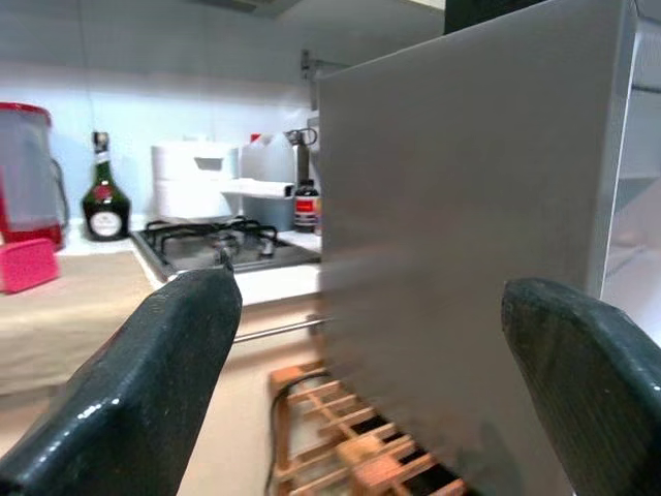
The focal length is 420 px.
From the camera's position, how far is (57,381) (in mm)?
496

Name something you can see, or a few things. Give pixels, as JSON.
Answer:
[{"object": "dark glass bottle", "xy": [104, 202]}, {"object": "grey fridge door panel", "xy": [465, 237]}]

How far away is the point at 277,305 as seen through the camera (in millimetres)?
677

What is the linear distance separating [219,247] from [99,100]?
0.497 m

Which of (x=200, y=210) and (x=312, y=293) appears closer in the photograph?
(x=312, y=293)

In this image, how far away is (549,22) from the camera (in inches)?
12.66

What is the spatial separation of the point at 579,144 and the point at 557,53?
0.241 feet

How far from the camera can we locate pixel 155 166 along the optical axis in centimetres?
90.6

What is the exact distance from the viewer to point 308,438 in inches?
29.33

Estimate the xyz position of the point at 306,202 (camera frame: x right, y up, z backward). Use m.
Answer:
(-0.061, 0.117, -1.035)

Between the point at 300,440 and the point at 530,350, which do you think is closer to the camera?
the point at 530,350

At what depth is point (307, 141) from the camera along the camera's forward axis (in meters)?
1.191

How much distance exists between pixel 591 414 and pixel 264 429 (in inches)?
28.72

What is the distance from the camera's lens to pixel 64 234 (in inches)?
34.63

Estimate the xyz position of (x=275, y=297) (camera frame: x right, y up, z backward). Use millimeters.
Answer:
(-89, -76, -663)

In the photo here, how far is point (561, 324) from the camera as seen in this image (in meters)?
0.077

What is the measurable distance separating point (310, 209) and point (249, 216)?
0.161 metres

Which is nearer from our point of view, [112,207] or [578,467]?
[578,467]
